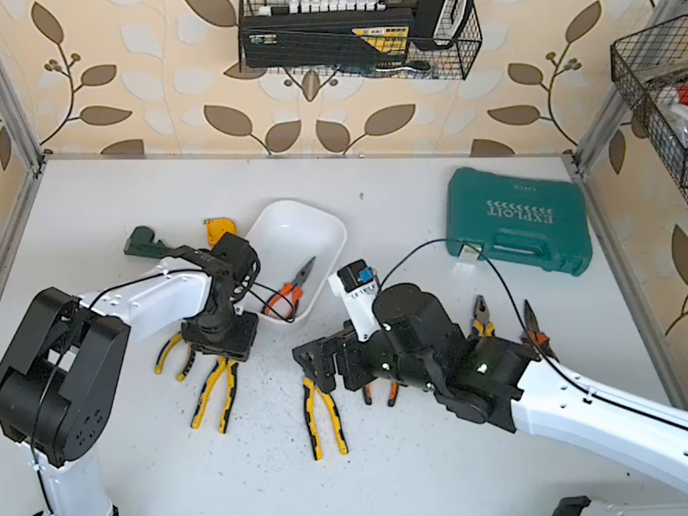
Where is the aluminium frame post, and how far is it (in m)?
(38, 151), 1.251 m
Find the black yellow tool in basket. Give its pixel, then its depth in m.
(396, 25), 0.822 m
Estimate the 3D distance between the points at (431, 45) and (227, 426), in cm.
67.8
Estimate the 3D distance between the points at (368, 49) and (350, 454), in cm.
60.0
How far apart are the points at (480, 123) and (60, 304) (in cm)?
95.8
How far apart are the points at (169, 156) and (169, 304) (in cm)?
70.6
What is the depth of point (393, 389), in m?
0.902
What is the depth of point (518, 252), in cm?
106.7
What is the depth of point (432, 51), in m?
0.946
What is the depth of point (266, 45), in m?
0.852
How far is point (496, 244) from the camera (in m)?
1.053
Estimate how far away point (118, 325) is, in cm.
51.5
